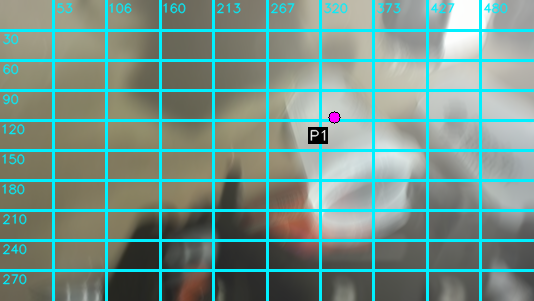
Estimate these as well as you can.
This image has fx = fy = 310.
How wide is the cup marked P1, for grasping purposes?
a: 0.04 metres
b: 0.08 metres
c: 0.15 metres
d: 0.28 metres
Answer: b
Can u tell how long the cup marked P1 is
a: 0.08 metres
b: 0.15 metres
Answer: b
